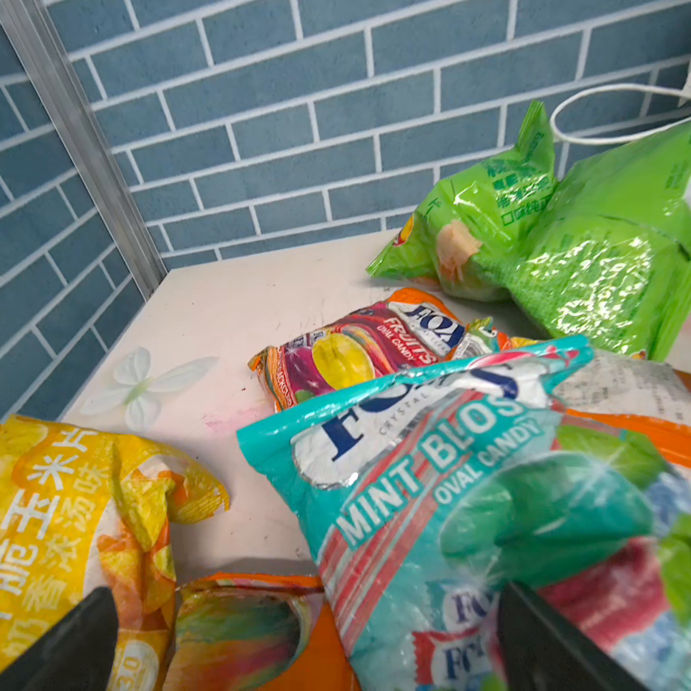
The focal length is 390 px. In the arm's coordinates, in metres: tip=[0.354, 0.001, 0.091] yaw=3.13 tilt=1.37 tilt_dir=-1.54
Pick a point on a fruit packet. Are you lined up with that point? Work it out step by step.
Fruit packet: pixel (257, 637)
Going straight down, the gripper lands at: (328, 642)
Gap right in the picture ~ -0.022 m
Gap up in the picture ~ 0.003 m
Picture right, in the arm's axes = (cos(yaw), sin(yaw)) = (cos(3.13), sin(3.13)) = (-1.000, 0.012)
Picture up, in the arm's axes = (-sin(yaw), cos(yaw)) = (-0.012, -1.000)
Move = gap right * picture right + gap up * picture up = -0.022 * (-1.000, 0.012) + 0.003 * (-0.012, -1.000) = (0.022, -0.003) m
Target = tip + move = (0.354, 0.001) + (0.022, -0.003) = (0.376, -0.002) m
Length of the move = sqrt(0.022**2 + (-0.003)**2) = 0.022 m
Lined up (within 0.02 m)? 0.022 >= 0.02, so no
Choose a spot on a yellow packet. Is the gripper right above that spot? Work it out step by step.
Yellow packet: pixel (57, 526)
Going straight down, the gripper lands at: (328, 642)
Gap right in the picture ~ -0.104 m
Gap up in the picture ~ 0.041 m
Picture right, in the arm's axes = (cos(yaw), sin(yaw)) = (cos(3.13), sin(3.13)) = (-1.000, 0.012)
Picture up, in the arm's axes = (-sin(yaw), cos(yaw)) = (-0.012, -1.000)
Move = gap right * picture right + gap up * picture up = -0.104 * (-1.000, 0.012) + 0.041 * (-0.012, -1.000) = (0.104, -0.042) m
Target = tip + move = (0.354, 0.001) + (0.104, -0.042) = (0.458, -0.041) m
Length of the move = sqrt(0.104**2 + (-0.042)**2) = 0.112 m
Lined up (within 0.02 m)? 0.112 >= 0.02, so no
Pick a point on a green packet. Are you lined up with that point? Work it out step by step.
Green packet: pixel (464, 228)
Going straight down, the gripper lands at: (328, 642)
Gap right in the picture ~ 0.101 m
Gap up in the picture ~ 0.201 m
Picture right, in the arm's axes = (cos(yaw), sin(yaw)) = (cos(3.13), sin(3.13)) = (-1.000, 0.012)
Picture up, in the arm's axes = (-sin(yaw), cos(yaw)) = (-0.012, -1.000)
Move = gap right * picture right + gap up * picture up = 0.101 * (-1.000, 0.012) + 0.201 * (-0.012, -1.000) = (-0.103, -0.200) m
Target = tip + move = (0.354, 0.001) + (-0.103, -0.200) = (0.251, -0.199) m
Length of the move = sqrt((-0.103)**2 + (-0.200)**2) = 0.225 m
Lined up (within 0.02 m)? 0.225 >= 0.02, so no
